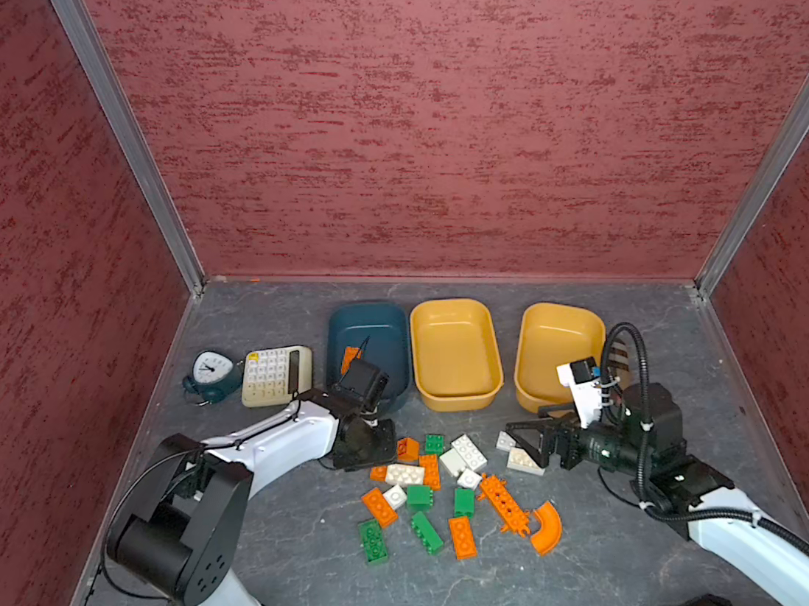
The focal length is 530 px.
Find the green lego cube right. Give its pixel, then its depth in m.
(463, 501), 0.874 m
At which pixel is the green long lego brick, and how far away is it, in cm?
(427, 533), 85.0 cm
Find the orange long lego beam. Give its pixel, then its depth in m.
(494, 492), 0.904 m
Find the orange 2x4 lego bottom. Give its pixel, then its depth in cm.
(463, 545), 85.2 cm
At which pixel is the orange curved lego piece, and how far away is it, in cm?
(547, 537), 86.1 cm
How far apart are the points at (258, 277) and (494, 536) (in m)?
0.793
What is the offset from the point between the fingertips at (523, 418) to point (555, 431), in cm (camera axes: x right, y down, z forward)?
2.7, 0.3, -9.2
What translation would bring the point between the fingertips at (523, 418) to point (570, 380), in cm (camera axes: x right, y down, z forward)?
5.3, -6.5, -7.1
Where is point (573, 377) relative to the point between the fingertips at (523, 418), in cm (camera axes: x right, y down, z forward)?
5.6, -6.9, -7.4
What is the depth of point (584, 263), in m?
1.243
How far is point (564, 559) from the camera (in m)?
0.851
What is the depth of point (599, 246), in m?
1.207
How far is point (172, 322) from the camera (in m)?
1.217
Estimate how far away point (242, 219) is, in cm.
115.7
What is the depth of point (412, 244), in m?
1.204
